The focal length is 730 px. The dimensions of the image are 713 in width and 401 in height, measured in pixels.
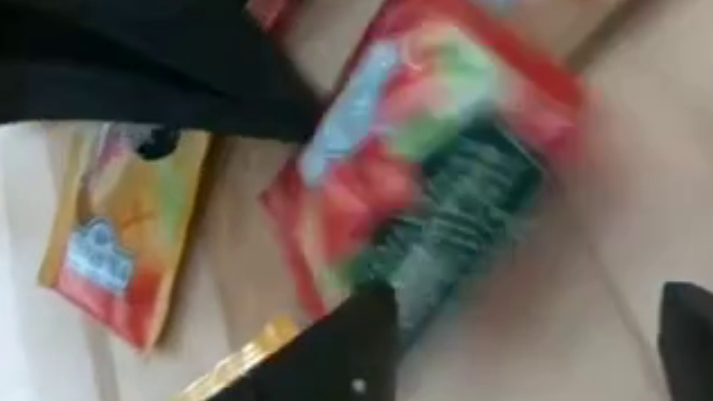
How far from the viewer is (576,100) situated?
0.393 ft

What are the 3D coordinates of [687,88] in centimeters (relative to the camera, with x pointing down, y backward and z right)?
(-1.8, -10.9, 5.2)

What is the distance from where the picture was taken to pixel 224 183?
18.4cm

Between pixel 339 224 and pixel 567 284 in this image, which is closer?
pixel 567 284

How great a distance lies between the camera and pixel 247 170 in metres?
0.179

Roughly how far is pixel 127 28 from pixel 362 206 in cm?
5.6

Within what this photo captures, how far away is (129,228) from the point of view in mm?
198

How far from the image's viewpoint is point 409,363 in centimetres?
13.7

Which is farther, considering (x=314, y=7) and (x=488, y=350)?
(x=314, y=7)

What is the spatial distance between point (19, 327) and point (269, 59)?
0.138 meters

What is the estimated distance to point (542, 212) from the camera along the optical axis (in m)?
0.123

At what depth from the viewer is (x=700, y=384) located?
8.6 cm

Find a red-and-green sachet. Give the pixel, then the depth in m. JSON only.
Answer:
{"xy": [423, 170], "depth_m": 0.129}

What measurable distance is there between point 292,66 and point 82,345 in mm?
107

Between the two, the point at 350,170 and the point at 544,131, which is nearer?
the point at 544,131

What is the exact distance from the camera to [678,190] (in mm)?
107

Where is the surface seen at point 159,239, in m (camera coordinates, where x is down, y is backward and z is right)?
(0.010, -0.189, -0.048)

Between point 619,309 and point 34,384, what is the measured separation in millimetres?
180
